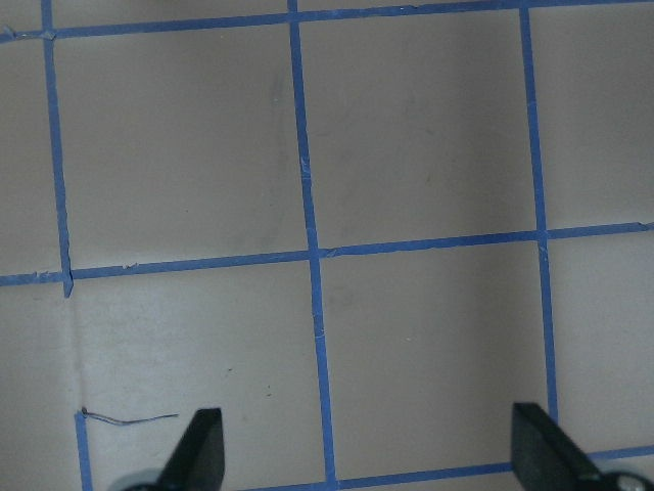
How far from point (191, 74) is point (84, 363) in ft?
1.014

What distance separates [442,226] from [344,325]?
0.144m

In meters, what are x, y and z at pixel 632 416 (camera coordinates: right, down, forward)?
(0.323, 0.183, 0.504)

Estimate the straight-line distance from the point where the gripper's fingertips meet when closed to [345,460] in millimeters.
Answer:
369

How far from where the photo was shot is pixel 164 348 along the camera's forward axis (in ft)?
1.573

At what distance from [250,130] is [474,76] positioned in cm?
23.6

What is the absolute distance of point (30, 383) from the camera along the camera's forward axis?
0.474 meters

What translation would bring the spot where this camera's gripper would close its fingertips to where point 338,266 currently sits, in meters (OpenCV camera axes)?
(-0.002, -0.036, 0.326)

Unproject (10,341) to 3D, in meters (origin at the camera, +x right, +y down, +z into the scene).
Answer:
(-0.318, 0.095, 0.472)

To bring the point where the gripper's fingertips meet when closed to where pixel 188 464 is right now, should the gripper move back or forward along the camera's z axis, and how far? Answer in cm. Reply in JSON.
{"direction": "back", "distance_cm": 4.7}

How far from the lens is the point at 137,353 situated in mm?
478

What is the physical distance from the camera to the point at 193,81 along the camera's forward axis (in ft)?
1.557

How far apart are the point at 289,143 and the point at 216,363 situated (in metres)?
0.235

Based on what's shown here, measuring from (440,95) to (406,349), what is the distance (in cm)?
26.3

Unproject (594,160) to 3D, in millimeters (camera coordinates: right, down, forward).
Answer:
(277, -89, 496)

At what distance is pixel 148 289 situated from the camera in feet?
1.566

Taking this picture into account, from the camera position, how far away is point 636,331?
50.2 centimetres

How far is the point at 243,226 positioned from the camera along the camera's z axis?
1.576ft

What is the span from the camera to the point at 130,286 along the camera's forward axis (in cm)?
47.7

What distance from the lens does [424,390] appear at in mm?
493

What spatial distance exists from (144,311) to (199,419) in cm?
37.2

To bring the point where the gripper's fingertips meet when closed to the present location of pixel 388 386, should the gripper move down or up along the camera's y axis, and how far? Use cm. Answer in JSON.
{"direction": "down", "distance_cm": 8.7}
